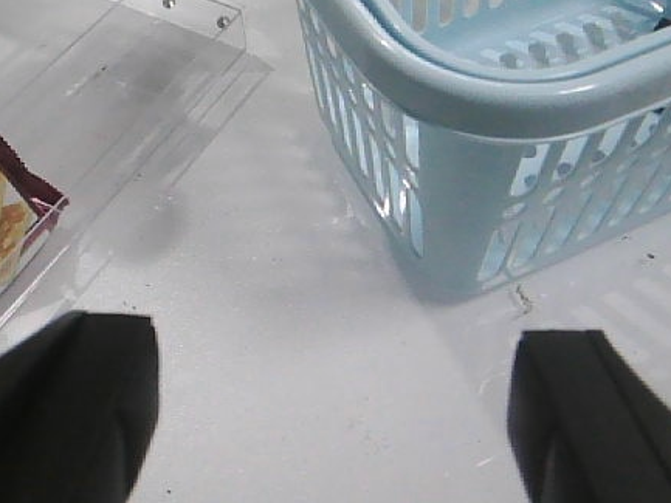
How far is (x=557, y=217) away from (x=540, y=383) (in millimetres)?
262

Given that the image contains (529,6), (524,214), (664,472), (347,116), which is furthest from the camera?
(529,6)

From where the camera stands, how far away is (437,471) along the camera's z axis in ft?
1.157

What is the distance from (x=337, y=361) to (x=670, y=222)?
201 mm

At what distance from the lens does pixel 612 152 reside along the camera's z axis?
1.032 feet

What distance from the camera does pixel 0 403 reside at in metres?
0.085

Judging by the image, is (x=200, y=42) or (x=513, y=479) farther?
(x=200, y=42)

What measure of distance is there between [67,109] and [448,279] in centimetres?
27.4

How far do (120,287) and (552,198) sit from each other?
229 millimetres

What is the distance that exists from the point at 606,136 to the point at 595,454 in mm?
267

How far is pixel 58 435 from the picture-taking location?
87mm

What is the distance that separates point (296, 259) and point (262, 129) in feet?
0.328

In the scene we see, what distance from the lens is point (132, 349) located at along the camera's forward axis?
0.105 metres

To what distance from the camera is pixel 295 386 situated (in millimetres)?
377

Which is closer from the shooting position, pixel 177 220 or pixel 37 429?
pixel 37 429

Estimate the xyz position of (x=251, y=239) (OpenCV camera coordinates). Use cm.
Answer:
(-4.7, -0.7, 42.6)

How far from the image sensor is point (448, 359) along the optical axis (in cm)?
38.1

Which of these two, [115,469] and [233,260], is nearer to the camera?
[115,469]

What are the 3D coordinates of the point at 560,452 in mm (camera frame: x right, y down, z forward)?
(26, 23, 90)

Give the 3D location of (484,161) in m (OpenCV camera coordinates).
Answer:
(0.055, -0.033, 0.280)

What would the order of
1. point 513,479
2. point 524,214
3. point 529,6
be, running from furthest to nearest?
point 529,6 → point 513,479 → point 524,214

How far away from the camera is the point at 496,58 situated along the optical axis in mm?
485

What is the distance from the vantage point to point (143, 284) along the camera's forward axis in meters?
0.412
